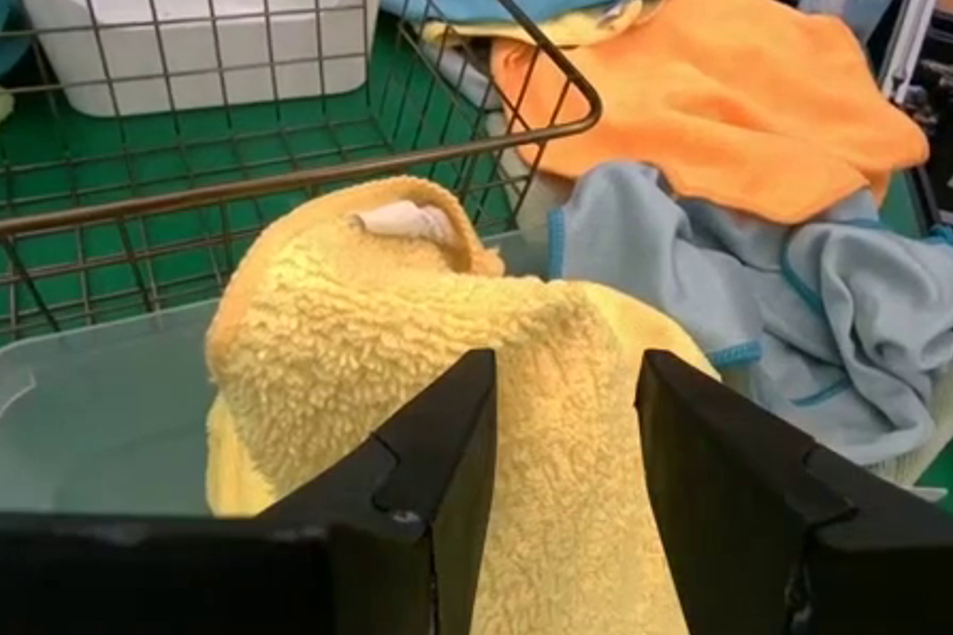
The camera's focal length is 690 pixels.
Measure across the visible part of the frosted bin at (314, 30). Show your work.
Actual size ~ 17.8 cm
Edges: (24, 0), (375, 5)
Size in the image = sqrt((375 - 24)**2 + (5 - 0)**2) = 351 px
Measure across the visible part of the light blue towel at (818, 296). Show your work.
Actual size ~ 17.2 cm
Edges: (604, 164), (939, 372)
Size in the image = sqrt((939 - 604)**2 + (372 - 164)**2) = 394 px
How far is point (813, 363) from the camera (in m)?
0.343
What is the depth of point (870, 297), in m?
0.316
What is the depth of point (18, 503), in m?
0.222
